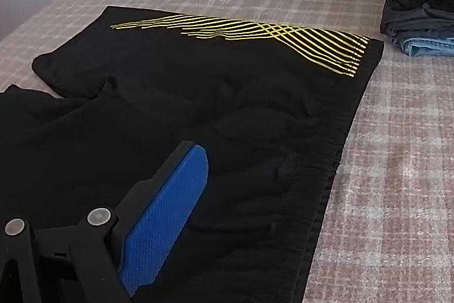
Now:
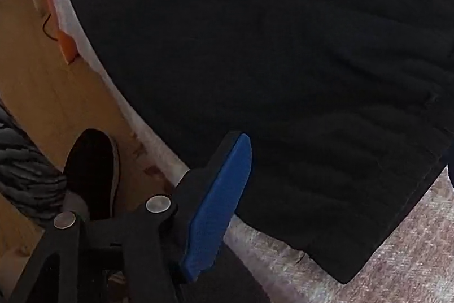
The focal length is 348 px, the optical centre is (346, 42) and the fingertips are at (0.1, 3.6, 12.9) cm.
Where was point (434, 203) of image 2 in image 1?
out of view
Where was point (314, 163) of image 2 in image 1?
out of view
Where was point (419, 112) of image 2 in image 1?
[267, 244]
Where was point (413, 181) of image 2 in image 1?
[285, 300]
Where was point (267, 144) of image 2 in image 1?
out of view
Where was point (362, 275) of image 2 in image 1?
out of view
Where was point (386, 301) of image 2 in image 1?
out of view
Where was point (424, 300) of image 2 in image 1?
out of view
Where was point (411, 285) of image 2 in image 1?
out of view
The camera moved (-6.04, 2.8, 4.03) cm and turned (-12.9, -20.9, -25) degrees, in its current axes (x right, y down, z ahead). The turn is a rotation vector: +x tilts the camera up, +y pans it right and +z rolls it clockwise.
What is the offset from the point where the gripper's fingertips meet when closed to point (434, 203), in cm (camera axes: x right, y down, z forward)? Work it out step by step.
Match in image 1: out of view, so can't triangulate
Estimated depth ≈ 17.3 cm
Right of the camera ≈ 4.9 cm
Down from the camera ≈ 8.9 cm
From the fingertips = (right, down, depth) − fingertips = (4.9, 8.9, 17.3) − (0.1, 3.6, 12.9) = (4.8, 5.3, 4.4) cm
Between the fingers? no
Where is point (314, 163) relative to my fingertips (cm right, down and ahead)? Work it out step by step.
Match in image 1: out of view, so can't triangulate
Estimated depth ≈ 17.3 cm
Right of the camera ≈ -1.6 cm
Down from the camera ≈ 6.3 cm
From the fingertips = (right, down, depth) − fingertips = (-1.6, 6.3, 17.3) − (0.1, 3.6, 12.9) = (-1.7, 2.7, 4.4) cm
Between the fingers? no
